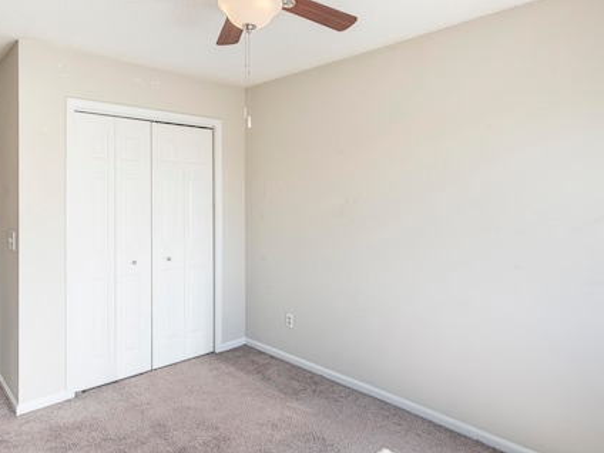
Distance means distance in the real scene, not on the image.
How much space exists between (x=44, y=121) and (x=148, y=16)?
1046 millimetres

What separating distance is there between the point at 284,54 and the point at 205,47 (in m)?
0.55

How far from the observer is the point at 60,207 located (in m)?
2.81

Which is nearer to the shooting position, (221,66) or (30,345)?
(30,345)

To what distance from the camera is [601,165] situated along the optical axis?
7.13ft

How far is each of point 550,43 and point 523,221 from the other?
910 millimetres

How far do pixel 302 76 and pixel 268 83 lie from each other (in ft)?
1.36

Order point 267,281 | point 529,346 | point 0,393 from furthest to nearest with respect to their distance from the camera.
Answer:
point 267,281, point 0,393, point 529,346

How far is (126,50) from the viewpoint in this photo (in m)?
2.84

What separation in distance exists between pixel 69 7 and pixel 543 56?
2478 millimetres

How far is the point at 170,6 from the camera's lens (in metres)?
2.18

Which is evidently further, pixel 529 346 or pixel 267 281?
pixel 267 281

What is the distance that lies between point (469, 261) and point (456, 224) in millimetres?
222

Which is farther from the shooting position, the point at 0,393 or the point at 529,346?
the point at 0,393

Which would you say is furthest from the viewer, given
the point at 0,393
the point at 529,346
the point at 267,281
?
the point at 267,281

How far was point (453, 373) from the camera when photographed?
2.73 m

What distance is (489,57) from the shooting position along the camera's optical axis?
8.12 ft

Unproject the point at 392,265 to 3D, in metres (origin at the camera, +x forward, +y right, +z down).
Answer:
(2.98, 0.59, 0.25)

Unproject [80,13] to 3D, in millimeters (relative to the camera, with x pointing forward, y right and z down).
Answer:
(2232, -1214, -1166)

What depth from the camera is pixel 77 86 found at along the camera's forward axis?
2841 millimetres

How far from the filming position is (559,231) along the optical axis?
231 centimetres

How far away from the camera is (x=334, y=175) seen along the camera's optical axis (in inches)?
129

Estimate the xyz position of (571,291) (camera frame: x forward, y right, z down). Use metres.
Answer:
(2.30, 1.31, 0.31)
